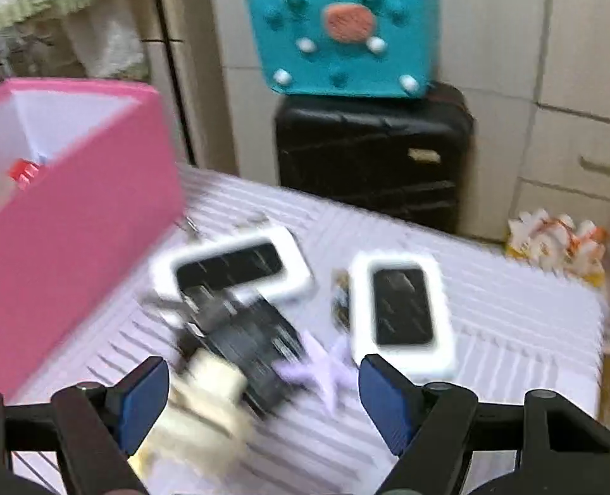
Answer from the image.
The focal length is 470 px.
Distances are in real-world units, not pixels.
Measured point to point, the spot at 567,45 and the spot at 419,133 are 0.39 metres apart.
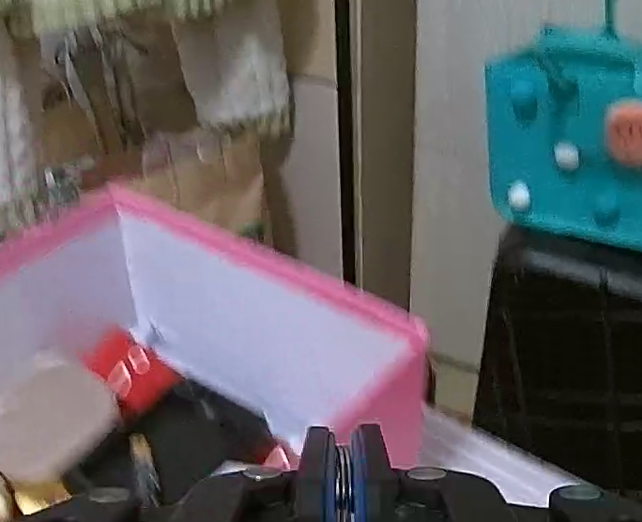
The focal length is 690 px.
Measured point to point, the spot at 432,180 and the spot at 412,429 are 0.82 metres apart.
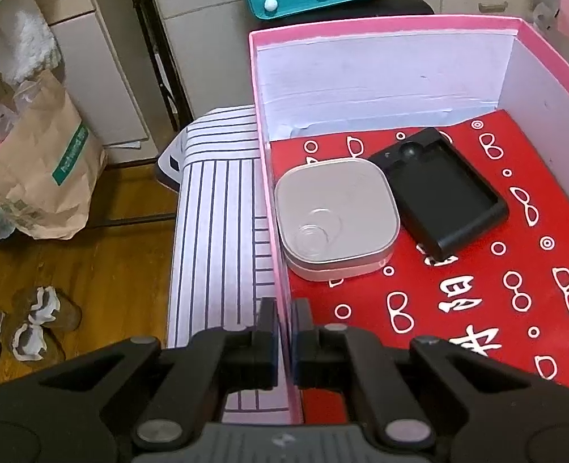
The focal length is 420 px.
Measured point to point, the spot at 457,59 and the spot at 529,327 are 0.20 metres apart.
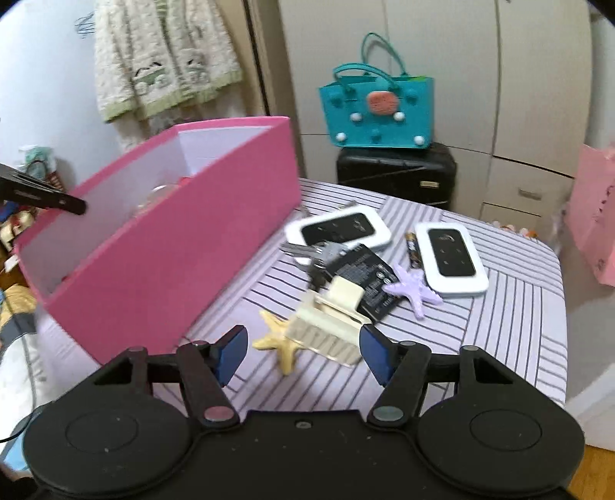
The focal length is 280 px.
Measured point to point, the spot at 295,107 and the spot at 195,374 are 1.09 metres apart.
